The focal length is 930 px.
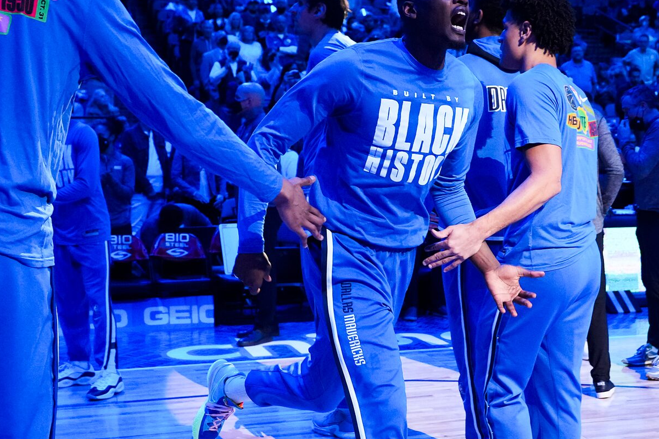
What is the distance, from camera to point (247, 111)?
703 centimetres

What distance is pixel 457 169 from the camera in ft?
9.78

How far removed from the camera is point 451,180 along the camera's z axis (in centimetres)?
299

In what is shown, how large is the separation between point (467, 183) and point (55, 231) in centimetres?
279

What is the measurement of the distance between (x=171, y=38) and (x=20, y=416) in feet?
41.8

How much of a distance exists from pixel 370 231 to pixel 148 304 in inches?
211

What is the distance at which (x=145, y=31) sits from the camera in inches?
599

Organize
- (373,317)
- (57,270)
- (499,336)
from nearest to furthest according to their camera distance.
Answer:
(373,317), (499,336), (57,270)

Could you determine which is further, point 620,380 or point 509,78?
point 620,380

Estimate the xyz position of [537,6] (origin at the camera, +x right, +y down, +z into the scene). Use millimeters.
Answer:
(731, -740, 3390)

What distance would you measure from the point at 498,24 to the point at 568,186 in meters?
0.95

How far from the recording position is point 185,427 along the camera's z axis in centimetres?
482

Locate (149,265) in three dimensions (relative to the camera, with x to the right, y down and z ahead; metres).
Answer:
(-1.55, 0.40, 8.03)

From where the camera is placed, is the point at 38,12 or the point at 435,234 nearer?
the point at 38,12

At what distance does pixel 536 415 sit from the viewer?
3389mm

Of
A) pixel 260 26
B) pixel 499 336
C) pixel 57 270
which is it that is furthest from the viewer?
pixel 260 26

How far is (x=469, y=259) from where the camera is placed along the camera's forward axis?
2909 mm

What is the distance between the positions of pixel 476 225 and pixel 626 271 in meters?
6.05

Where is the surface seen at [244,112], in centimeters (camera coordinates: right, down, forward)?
(-64, -79, 711)

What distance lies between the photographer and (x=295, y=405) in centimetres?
329

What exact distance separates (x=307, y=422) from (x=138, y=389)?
4.05ft

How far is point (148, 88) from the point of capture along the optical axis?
2.03 meters

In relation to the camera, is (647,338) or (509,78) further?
(647,338)
